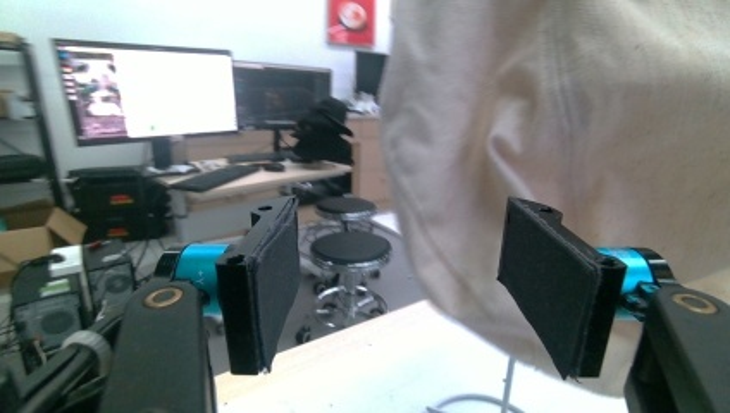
| the bag at (558, 129) distance from lens | 0.5 ft |
| the bag at (558, 129)–point (248, 45) distance | 10.3 ft |
| point (272, 171) distance from lens | 5.6 ft |
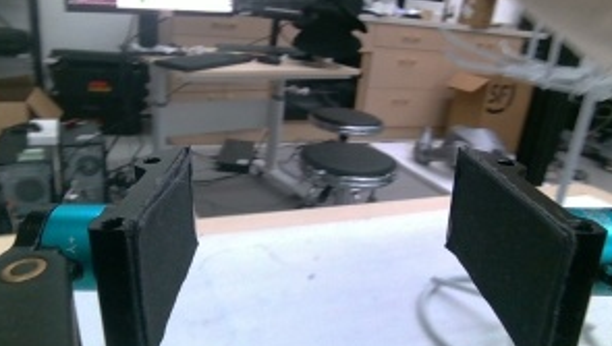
| point (183, 92) distance from lens | 8.3 ft |
| point (565, 282)–point (65, 19) distance | 10.2 ft |
| point (198, 123) distance from lens | 6.4 ft |
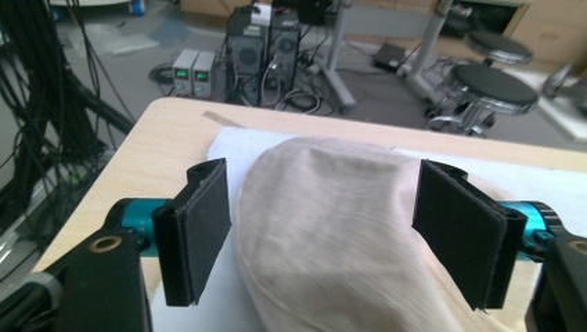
| point (259, 240) distance from lens | 0.5 ft |
| the cap at (332, 228)–point (54, 152) distance | 3.3 ft |
| the cap at (332, 228) distance from lens | 0.5 ft |
